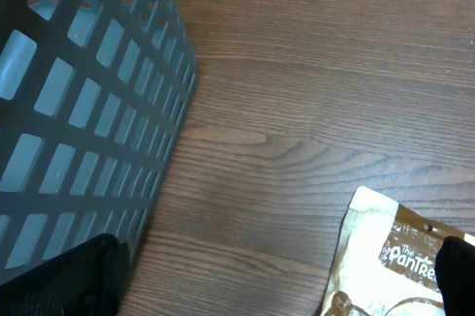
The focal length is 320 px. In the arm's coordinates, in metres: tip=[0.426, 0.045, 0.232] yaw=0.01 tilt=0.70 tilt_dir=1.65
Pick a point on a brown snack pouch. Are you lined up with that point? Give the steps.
Brown snack pouch: pixel (383, 285)
Spot straight below the gripper: (286, 230)
Gap right in the picture ≈ 0.094 m
Gap up in the picture ≈ -0.051 m
Picture right, in the arm's axes = (cos(yaw), sin(yaw)) = (cos(0.01), sin(0.01)) = (1.000, 0.010)
Picture up, in the arm's axes = (-sin(yaw), cos(yaw)) = (-0.010, 1.000)
Move = gap right * picture right + gap up * picture up = 0.094 * (1.000, 0.010) + (-0.051) * (-0.010, 1.000) = (0.095, -0.050) m
Goal = tip + move = (0.426, 0.045) + (0.095, -0.050) = (0.521, -0.005) m
Distance to move = sqrt(0.095^2 + (-0.050)^2) = 0.107 m
Lined up (within 0.02 m)? 0.107 >= 0.02, so no
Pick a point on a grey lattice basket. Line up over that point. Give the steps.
Grey lattice basket: pixel (79, 64)
Spot straight below the gripper: (286, 230)
Gap right in the picture ≈ -0.103 m
Gap up in the picture ≈ 0.088 m
Picture right, in the arm's axes = (cos(yaw), sin(yaw)) = (cos(0.01), sin(0.01)) = (1.000, 0.010)
Picture up, in the arm's axes = (-sin(yaw), cos(yaw)) = (-0.010, 1.000)
Move = gap right * picture right + gap up * picture up = -0.103 * (1.000, 0.010) + 0.088 * (-0.010, 1.000) = (-0.104, 0.087) m
Goal = tip + move = (0.426, 0.045) + (-0.104, 0.087) = (0.322, 0.132) m
Distance to move = sqrt((-0.104)^2 + 0.087^2) = 0.136 m
Already lined up (within 0.02 m)? 0.136 >= 0.02, so no
